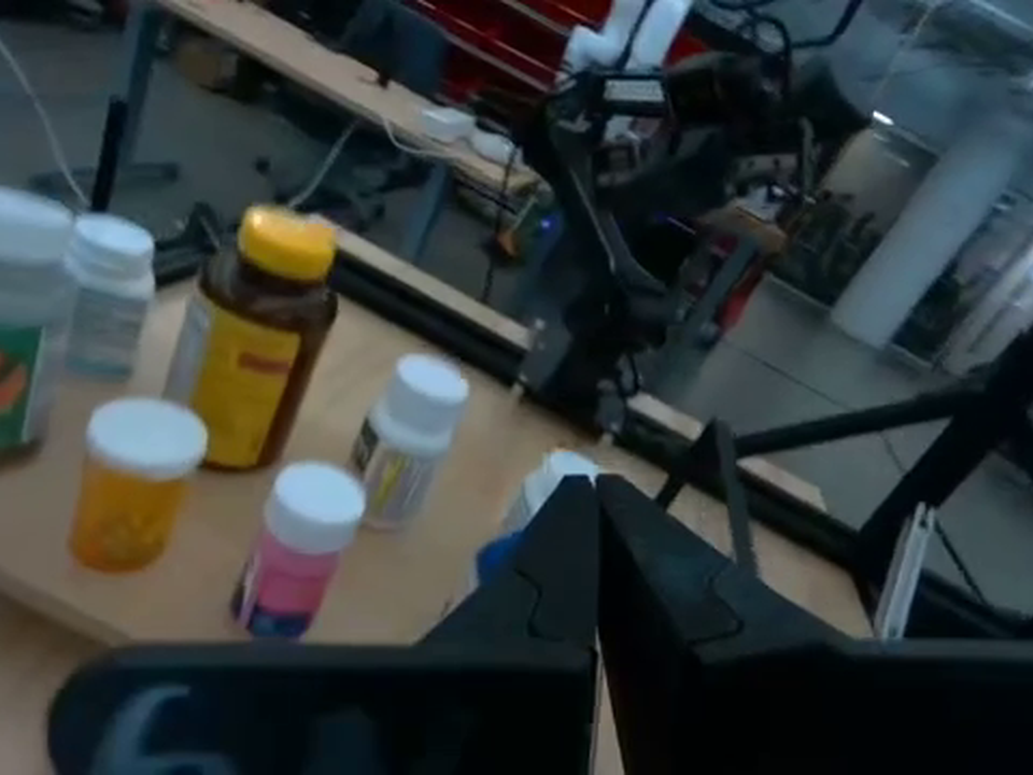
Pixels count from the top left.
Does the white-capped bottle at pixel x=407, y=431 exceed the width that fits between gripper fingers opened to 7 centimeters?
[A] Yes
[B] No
B
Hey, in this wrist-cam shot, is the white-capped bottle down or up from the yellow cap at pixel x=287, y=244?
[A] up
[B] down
B
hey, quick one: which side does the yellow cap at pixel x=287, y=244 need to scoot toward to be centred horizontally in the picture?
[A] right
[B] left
A
